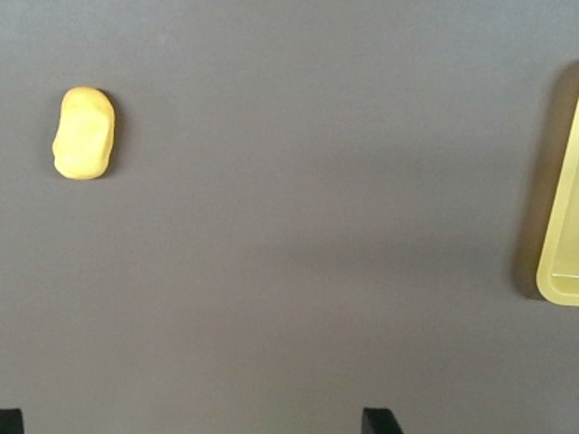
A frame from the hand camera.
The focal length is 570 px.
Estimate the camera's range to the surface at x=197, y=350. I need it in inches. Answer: 26.1 inches.
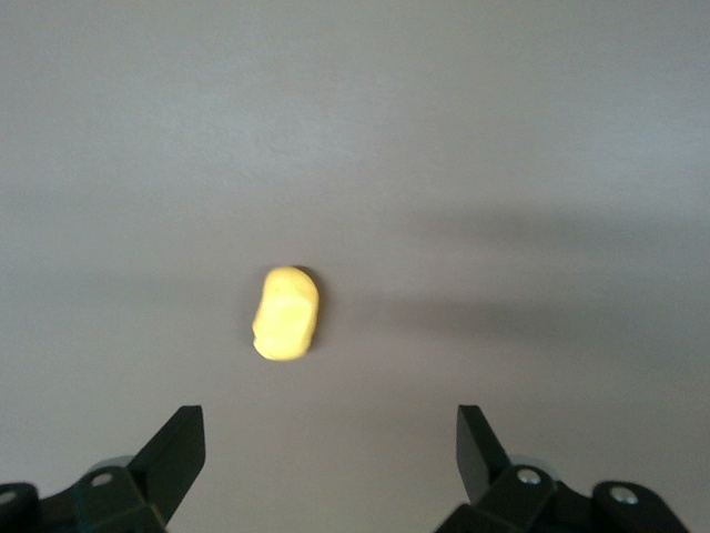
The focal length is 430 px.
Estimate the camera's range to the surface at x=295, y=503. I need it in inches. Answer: 19.7 inches.
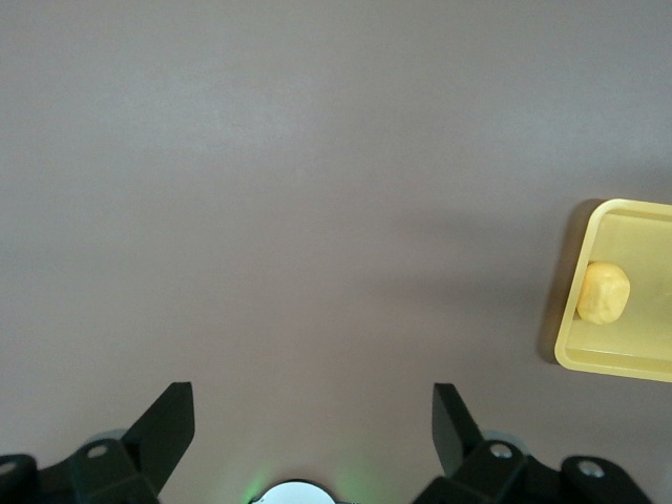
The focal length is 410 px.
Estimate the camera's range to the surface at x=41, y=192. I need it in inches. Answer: 24.0 inches.
